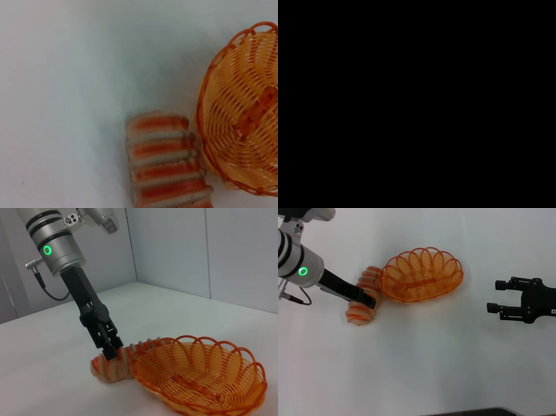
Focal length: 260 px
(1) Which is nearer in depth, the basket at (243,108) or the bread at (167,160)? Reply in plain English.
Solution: The nearer one is the bread.
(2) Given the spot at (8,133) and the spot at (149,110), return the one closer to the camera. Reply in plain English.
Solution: The spot at (8,133), it seems.
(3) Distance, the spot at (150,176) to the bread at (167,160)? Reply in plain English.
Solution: About 17 mm apart.
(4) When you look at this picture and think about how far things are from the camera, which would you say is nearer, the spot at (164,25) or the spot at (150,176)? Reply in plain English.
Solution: the spot at (150,176)
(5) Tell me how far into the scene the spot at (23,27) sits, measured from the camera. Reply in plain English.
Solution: 236 mm.
